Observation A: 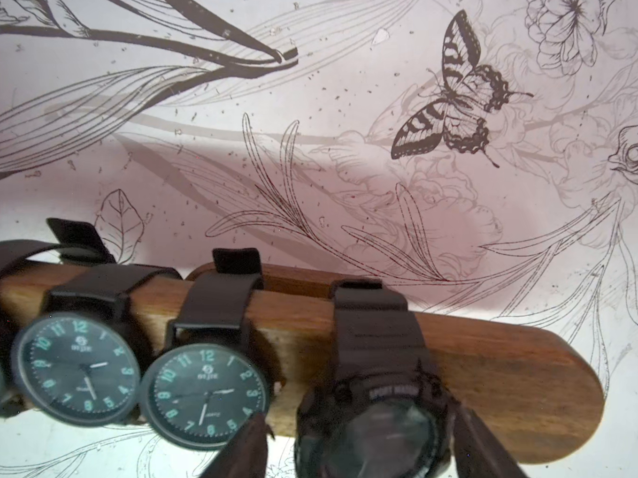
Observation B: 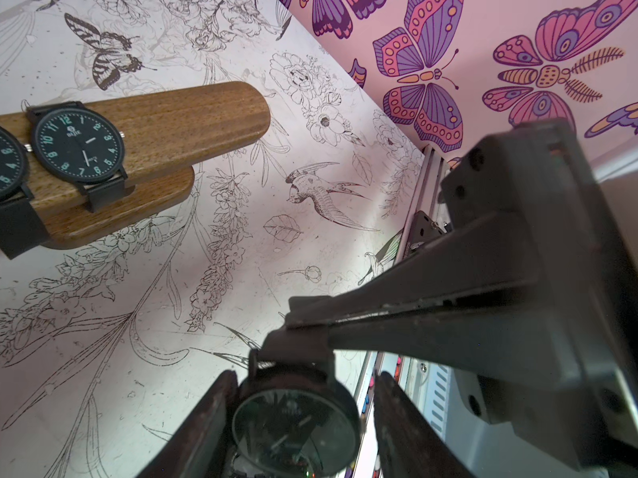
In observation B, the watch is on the left.
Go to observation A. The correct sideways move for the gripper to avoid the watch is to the right.
